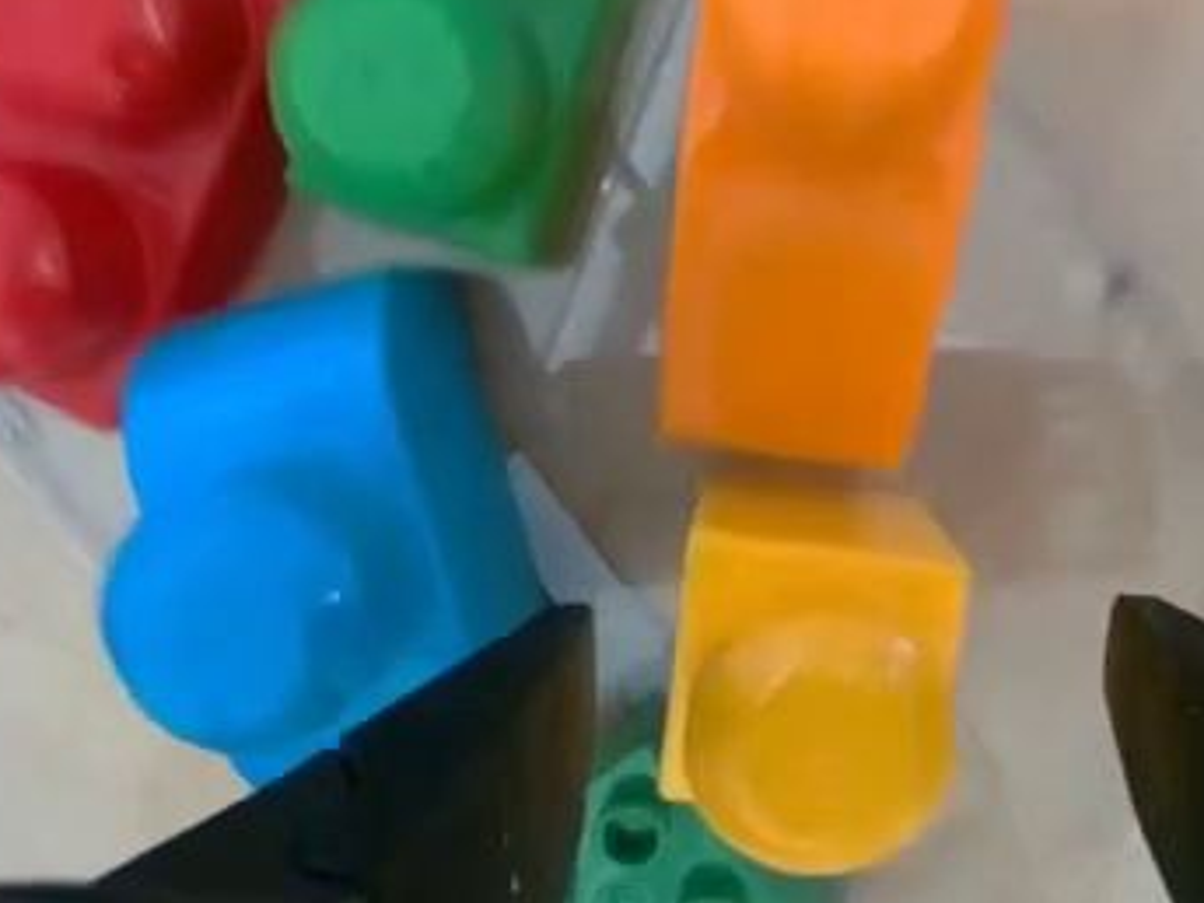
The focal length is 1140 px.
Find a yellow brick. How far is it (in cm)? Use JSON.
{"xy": [820, 607], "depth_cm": 11.2}
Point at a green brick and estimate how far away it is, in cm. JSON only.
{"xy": [446, 54], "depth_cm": 11.3}
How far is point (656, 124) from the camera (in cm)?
15.3
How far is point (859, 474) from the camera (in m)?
0.152
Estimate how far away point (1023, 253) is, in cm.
15.3
